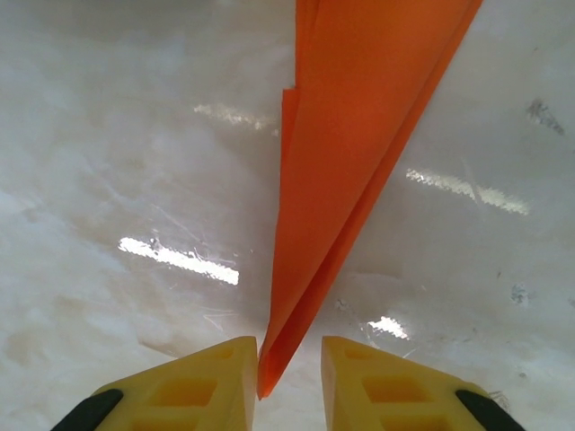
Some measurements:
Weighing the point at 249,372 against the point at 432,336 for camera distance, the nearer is the point at 249,372.
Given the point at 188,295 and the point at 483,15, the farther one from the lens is the point at 188,295.
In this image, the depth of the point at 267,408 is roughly 0.13 m.
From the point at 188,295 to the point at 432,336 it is 0.08 m.
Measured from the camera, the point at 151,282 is 0.12 m away.
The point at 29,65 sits 0.11 m from the camera.
